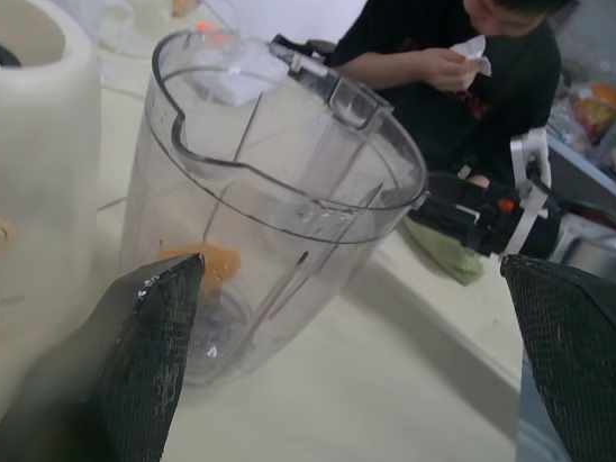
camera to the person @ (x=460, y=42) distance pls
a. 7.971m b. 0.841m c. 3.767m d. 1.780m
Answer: b.
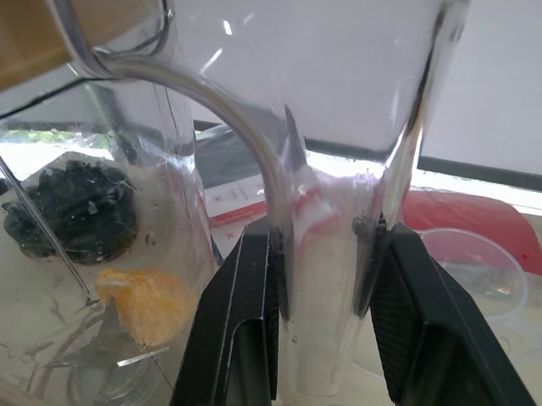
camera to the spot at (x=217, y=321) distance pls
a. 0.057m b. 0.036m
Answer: a.
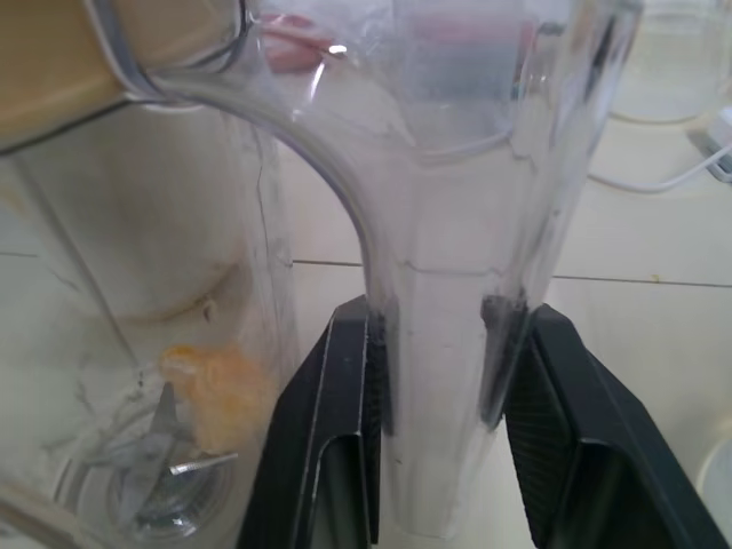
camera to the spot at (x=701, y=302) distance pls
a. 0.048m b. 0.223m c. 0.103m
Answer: b.
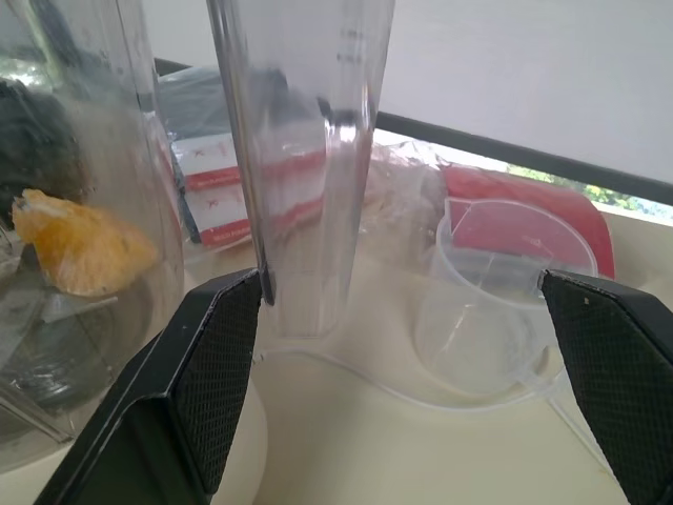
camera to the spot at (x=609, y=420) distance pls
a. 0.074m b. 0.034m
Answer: a.
